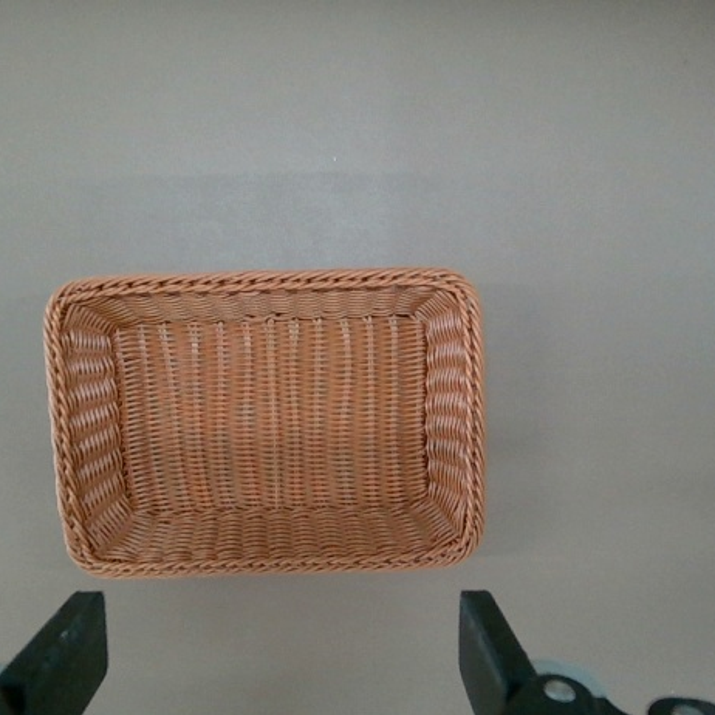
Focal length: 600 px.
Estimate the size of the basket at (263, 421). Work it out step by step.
True span: about 33.8 cm
Edges: (54, 428), (482, 416)
Span in the image = sqrt((482 - 54)^2 + (428 - 416)^2) = 428 px
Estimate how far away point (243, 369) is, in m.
0.53
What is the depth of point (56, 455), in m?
0.47
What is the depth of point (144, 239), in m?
0.52
